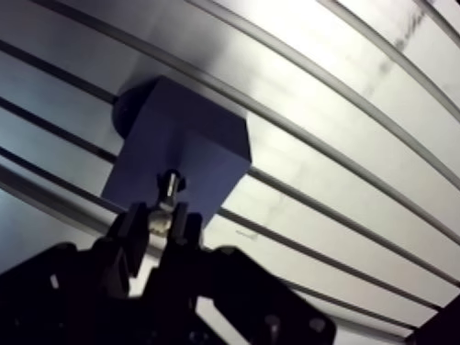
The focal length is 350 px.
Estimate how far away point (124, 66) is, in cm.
25.0
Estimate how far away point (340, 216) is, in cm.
33.1
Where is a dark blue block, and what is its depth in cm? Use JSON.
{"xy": [185, 136], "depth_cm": 20.5}
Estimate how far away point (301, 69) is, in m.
0.251
